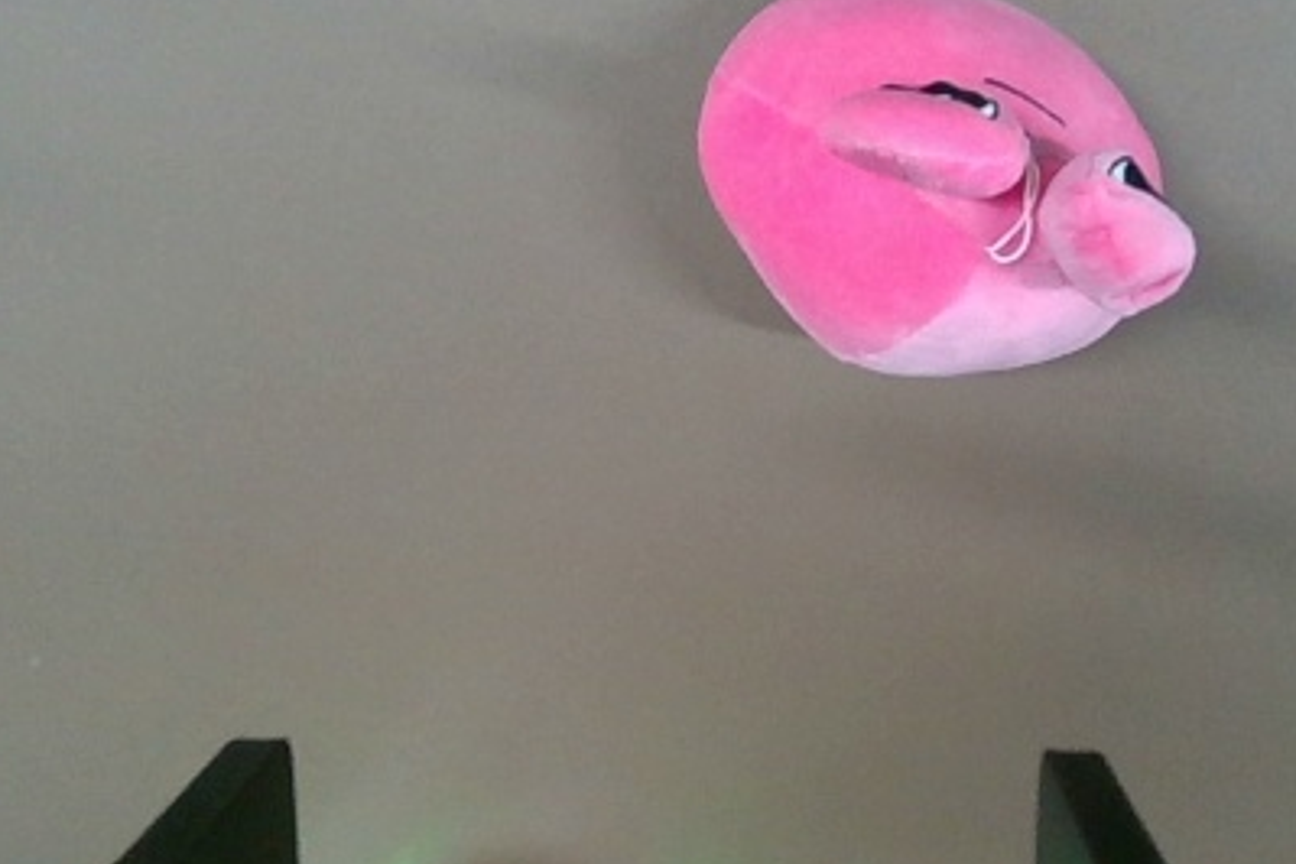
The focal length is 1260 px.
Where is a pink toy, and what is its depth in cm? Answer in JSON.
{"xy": [927, 173], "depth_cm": 37.9}
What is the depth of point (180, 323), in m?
0.601
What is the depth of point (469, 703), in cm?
65.4
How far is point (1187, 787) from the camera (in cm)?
64.2
